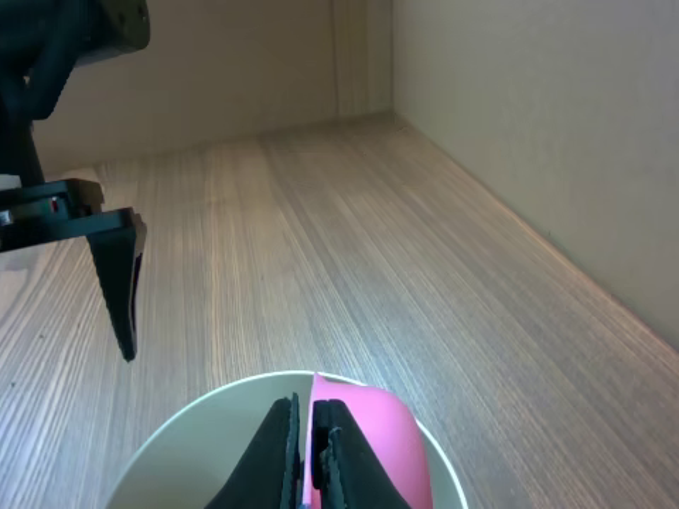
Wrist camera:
[request] Distance, pixel column 99, row 105 to pixel column 177, row 454? Give it in centimetres. Digits only.
[reply] 70.2
[request] Which one is more in the foreground, pixel column 177, row 454 or pixel column 593, row 239?
[reply] pixel column 177, row 454
[request] How far away from the viewer does pixel column 190, row 78 sit? Give it in centimetres. Digits only.
[reply] 76.8
